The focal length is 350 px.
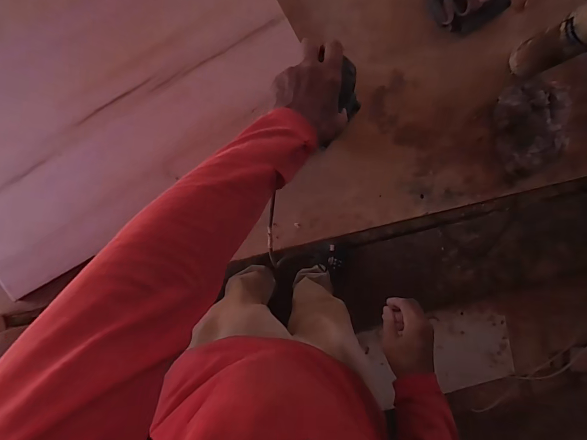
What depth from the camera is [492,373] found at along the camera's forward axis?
1.42 meters

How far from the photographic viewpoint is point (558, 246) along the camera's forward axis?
4.601 feet

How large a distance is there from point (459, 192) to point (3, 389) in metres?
0.64

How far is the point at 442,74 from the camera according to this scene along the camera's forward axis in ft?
1.95

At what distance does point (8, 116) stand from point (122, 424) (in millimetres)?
603

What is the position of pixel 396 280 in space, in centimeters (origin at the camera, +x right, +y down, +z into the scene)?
(46.1, 26.5, 149.8)

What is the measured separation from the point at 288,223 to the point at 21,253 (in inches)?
16.76

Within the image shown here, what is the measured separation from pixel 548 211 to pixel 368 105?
4.212ft

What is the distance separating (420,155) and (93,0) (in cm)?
59.3

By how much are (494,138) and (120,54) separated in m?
0.65

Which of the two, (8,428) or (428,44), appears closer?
(8,428)

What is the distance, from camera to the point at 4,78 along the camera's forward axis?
58.6 cm

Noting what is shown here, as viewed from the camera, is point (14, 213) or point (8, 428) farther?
point (14, 213)

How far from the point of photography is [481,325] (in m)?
1.41

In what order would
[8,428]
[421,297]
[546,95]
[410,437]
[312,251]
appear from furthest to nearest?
[421,297], [312,251], [546,95], [410,437], [8,428]

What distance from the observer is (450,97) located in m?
0.60

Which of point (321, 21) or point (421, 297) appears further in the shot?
point (421, 297)

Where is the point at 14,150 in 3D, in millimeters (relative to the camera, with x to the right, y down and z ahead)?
(-439, -111, 595)

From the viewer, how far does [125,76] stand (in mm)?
582

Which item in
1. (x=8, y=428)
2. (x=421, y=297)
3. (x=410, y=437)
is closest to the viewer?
(x=8, y=428)

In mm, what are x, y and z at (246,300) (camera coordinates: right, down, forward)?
(-104, 184, 811)

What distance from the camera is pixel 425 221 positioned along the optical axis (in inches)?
55.59

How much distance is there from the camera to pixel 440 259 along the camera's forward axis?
1.45 m
